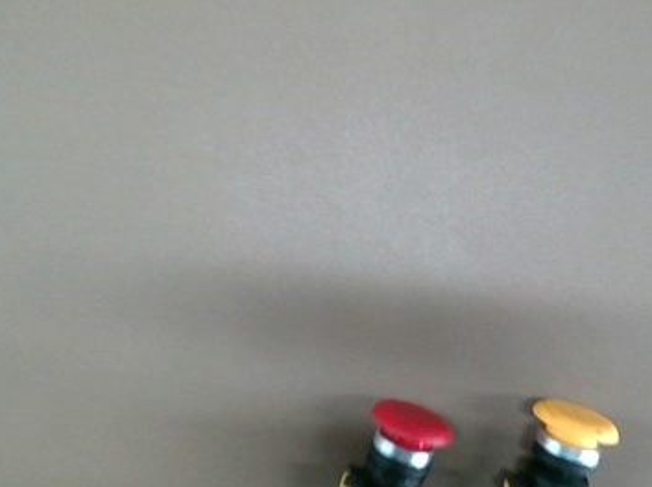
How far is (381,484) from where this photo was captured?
1.034 feet

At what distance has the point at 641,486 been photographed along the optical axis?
328 millimetres

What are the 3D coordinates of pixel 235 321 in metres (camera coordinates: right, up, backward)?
(-0.043, -0.038, -0.349)

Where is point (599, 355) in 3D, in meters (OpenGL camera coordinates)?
(0.130, -0.053, -0.330)

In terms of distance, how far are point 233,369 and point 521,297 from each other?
0.143 meters

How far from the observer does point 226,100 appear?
0.348 meters

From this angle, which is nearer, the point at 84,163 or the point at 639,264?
the point at 639,264

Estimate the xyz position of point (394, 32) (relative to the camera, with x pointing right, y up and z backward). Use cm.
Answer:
(3.3, 10.0, -33.9)

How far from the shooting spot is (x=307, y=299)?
1.132ft

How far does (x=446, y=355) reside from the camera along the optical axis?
33.8cm

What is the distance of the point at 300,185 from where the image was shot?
1.131ft

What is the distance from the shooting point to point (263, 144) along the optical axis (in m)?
0.347

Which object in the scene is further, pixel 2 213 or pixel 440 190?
pixel 2 213

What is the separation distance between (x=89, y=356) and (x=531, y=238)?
0.221 m

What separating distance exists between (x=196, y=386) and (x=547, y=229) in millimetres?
185

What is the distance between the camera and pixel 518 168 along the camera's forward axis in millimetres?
333

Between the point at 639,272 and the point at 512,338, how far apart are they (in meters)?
0.068

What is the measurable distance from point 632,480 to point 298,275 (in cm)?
18.8

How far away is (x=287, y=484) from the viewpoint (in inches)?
13.66

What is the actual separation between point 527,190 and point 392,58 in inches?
3.53
